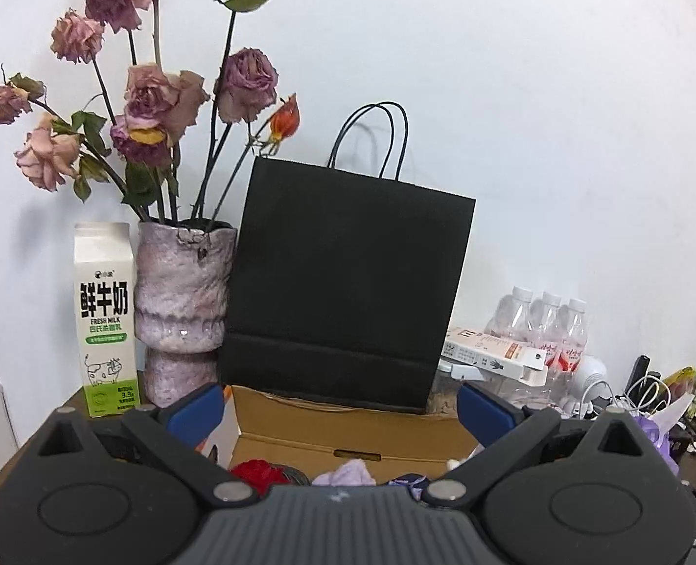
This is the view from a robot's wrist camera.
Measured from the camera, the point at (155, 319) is 14.9 in away.
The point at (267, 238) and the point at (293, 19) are 13.5 in apart.
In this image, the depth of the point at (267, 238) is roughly 15.4 in.
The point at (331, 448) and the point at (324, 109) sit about 17.5 in from each other.
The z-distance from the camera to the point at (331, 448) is 16.2 in.
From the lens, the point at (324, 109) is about 18.5 in away.
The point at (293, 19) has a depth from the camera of 17.1 in.
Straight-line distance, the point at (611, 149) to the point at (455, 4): 14.6 in.
